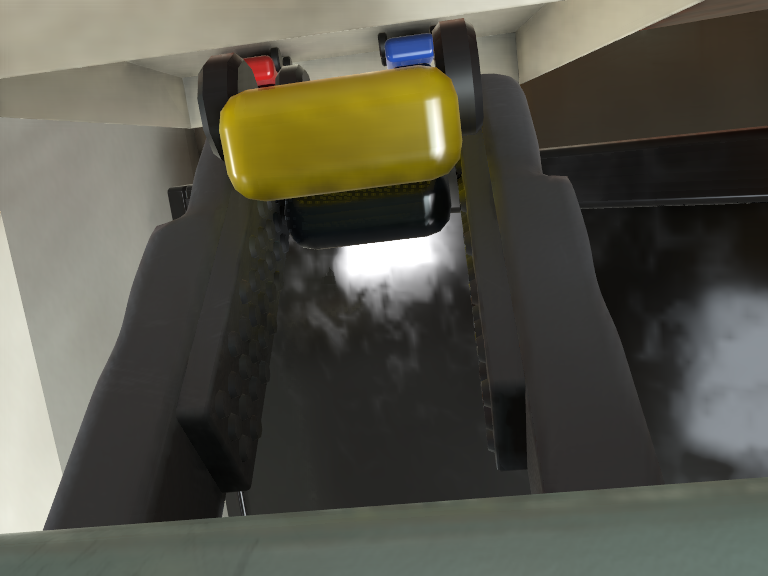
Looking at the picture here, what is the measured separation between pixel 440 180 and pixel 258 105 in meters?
0.030

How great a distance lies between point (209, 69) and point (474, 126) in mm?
33

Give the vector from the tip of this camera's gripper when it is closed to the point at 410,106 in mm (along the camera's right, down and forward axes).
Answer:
(5, 17, -52)

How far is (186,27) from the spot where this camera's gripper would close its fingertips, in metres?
0.063

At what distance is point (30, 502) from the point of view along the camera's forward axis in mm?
724

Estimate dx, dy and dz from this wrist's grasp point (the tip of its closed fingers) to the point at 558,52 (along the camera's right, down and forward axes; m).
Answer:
(0.092, -0.083, 0.236)

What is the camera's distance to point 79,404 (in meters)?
0.723

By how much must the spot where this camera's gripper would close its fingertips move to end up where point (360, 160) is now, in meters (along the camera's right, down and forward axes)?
(0.000, 0.023, -0.050)

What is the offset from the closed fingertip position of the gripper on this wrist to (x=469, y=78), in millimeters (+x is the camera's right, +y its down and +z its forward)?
(12, 13, -47)

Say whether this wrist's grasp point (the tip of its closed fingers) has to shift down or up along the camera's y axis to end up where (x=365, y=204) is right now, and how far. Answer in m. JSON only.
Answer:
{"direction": "down", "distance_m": 0.026}

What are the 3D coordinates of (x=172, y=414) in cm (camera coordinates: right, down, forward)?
(-2.1, 1.3, 7.1)

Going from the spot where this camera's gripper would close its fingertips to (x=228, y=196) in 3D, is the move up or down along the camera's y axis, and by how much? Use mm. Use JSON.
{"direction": "down", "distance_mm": 25}

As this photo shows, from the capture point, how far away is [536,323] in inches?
2.82

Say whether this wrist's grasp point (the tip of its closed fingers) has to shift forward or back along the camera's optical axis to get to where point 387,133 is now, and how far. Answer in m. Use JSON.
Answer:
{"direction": "back", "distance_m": 0.051}

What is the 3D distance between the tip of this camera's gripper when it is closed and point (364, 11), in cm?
4.6

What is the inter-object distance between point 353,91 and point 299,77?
0.054 metres

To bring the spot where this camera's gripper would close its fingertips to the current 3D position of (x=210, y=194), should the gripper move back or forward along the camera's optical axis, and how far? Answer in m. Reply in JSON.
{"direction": "back", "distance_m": 0.032}

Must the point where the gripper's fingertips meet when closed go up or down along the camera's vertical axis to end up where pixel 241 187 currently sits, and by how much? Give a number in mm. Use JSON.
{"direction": "down", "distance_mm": 25}

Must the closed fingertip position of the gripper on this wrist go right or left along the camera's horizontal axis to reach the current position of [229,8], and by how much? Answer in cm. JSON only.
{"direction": "left", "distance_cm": 3.4}

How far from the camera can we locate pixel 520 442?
0.245 feet
